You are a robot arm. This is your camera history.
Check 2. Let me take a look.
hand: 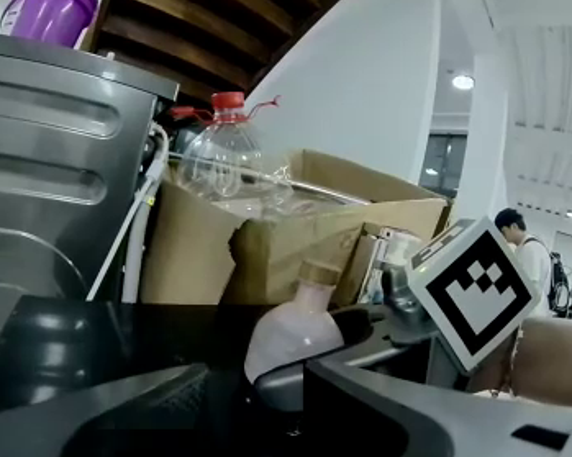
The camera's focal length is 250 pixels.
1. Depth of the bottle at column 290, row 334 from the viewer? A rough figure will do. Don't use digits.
Seventeen centimetres
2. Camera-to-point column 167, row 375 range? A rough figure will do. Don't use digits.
Seven centimetres
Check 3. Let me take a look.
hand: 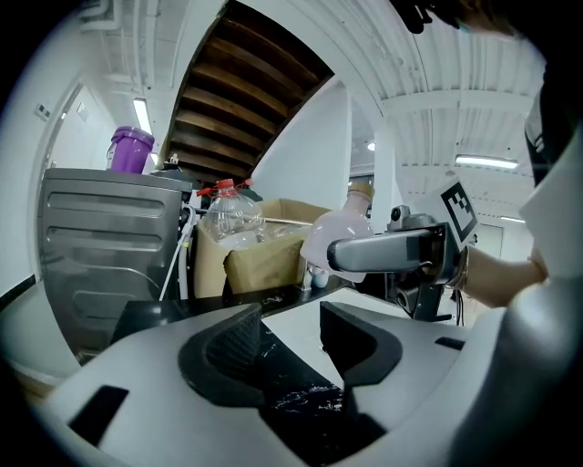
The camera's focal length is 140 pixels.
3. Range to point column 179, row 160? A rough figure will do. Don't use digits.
One hundred forty-nine centimetres
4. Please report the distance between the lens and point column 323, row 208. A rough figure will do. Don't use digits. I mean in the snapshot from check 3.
Seventy-seven centimetres
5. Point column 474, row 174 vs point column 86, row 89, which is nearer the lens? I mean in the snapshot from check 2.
Point column 86, row 89
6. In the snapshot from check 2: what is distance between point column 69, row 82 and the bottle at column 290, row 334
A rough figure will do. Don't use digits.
Forty-one centimetres
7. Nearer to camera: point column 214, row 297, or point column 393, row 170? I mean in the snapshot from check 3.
Point column 214, row 297
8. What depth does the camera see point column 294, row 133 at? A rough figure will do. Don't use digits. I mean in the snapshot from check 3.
One hundred fifty-six centimetres
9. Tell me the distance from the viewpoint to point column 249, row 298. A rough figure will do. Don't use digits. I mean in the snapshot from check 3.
Thirty-five centimetres
